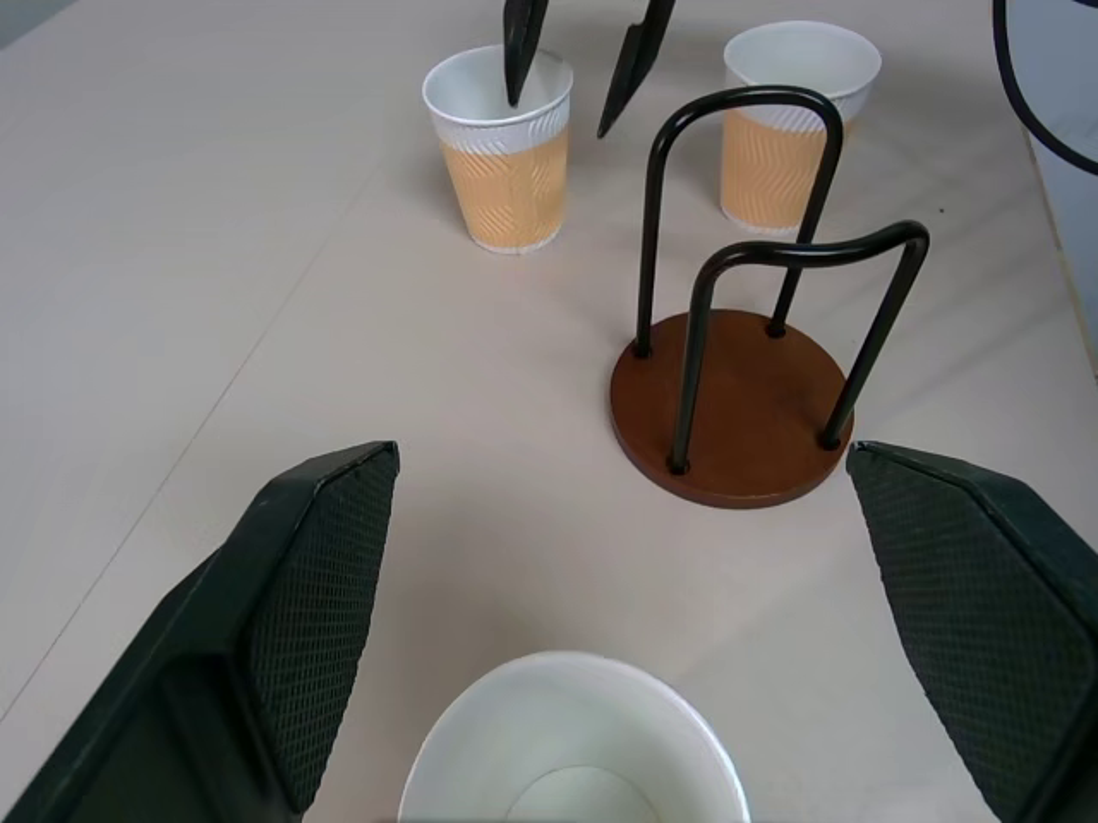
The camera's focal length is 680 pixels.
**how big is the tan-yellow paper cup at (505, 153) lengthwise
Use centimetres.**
10.3 centimetres

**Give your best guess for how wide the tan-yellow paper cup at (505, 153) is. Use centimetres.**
6.2 centimetres

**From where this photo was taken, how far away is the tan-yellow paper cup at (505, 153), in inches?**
12.7 inches

